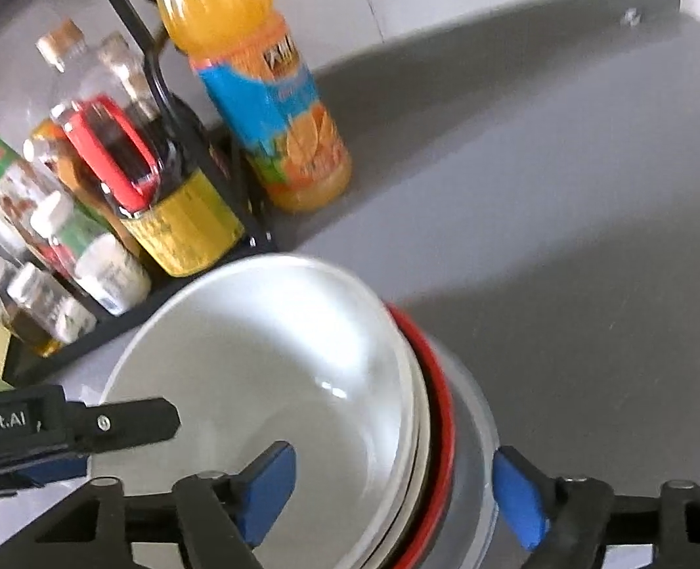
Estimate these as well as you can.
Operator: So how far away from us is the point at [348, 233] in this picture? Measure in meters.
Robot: 0.409 m
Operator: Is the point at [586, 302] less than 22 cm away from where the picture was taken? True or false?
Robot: false
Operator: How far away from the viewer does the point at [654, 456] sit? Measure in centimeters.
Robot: 22.1 cm
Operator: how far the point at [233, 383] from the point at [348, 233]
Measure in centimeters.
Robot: 19.7 cm
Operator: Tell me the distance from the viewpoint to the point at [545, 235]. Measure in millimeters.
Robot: 336 mm
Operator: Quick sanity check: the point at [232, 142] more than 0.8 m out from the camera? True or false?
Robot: false
